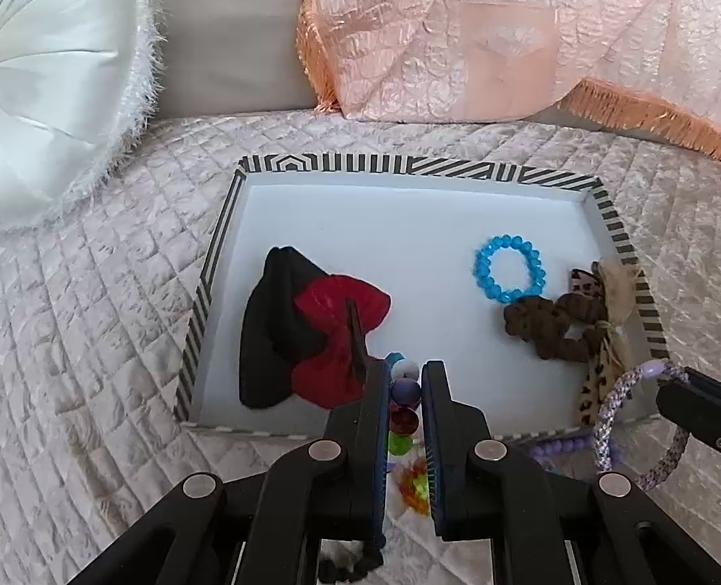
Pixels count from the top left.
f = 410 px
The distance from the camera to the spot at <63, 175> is 307 millimeters.
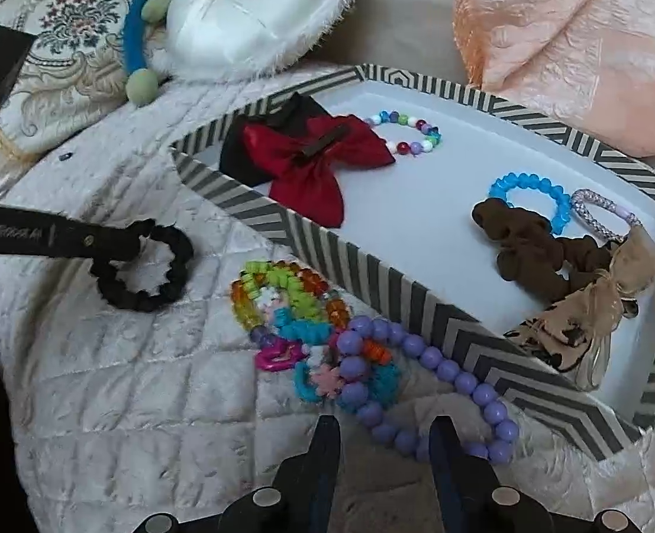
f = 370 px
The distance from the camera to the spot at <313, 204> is 204 millimeters.
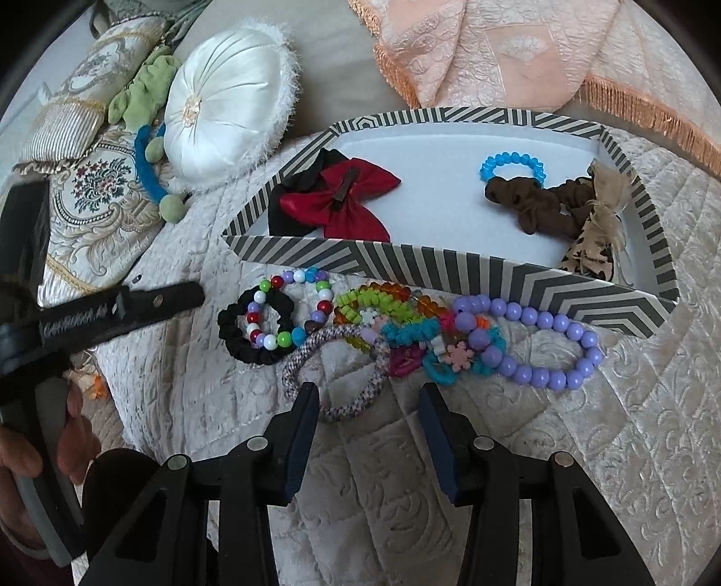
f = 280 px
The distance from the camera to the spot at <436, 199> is 197 millimeters.
